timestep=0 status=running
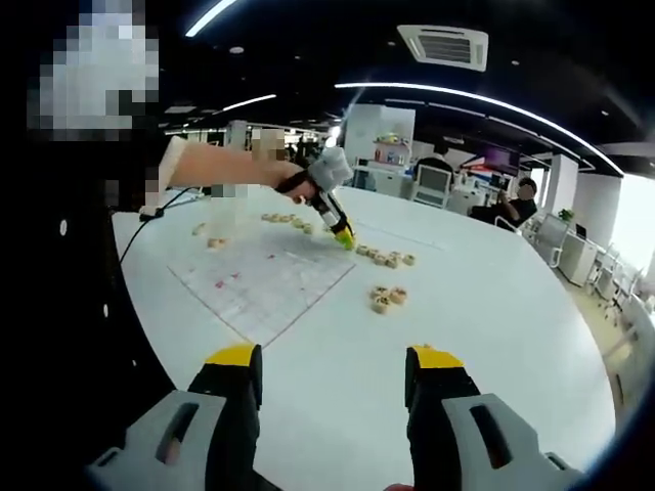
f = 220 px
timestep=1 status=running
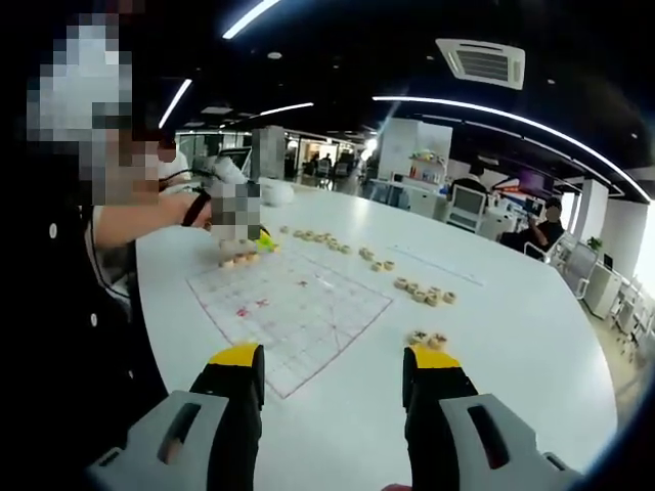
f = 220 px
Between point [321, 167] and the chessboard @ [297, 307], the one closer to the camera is the chessboard @ [297, 307].
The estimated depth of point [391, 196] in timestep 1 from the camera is 4.3m.
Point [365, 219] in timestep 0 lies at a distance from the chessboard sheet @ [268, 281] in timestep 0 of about 0.4m.
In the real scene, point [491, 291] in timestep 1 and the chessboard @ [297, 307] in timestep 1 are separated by 0.4m, point to point.
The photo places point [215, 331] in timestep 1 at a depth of 0.2m.
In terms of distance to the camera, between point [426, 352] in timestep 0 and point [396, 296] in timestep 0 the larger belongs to point [396, 296] in timestep 0.
